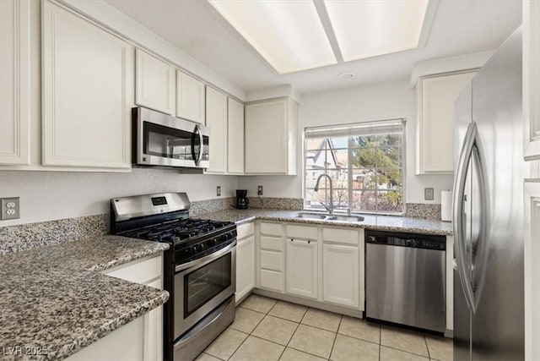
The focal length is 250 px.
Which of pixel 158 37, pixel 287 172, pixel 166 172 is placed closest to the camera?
pixel 158 37

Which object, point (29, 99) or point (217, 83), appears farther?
point (217, 83)

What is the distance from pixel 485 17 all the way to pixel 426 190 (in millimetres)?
1528

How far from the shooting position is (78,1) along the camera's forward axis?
1.41 meters

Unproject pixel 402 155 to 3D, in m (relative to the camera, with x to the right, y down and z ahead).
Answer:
(1.48, -0.28, 2.76)

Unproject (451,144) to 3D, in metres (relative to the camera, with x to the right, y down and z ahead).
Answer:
(1.66, -0.33, 2.25)

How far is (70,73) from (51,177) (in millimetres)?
669

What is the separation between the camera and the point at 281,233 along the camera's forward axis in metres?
2.60

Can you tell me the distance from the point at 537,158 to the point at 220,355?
82.4 inches

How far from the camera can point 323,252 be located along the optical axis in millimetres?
2412

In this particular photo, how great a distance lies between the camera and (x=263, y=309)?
248 centimetres

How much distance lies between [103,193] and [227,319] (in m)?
1.44

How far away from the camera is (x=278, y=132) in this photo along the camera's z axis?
2.97 m

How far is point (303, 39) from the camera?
6.92 ft

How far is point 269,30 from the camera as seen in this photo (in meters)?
2.00

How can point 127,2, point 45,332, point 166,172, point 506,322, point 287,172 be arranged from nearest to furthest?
point 45,332 → point 506,322 → point 127,2 → point 166,172 → point 287,172

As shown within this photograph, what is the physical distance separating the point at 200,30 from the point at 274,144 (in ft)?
4.78

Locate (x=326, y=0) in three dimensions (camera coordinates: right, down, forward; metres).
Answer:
(0.38, -1.22, 1.67)

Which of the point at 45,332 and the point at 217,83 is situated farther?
the point at 217,83

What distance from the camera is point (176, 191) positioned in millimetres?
2504

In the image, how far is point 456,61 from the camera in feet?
7.18

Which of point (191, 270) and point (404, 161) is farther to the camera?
point (404, 161)

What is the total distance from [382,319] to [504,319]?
153cm
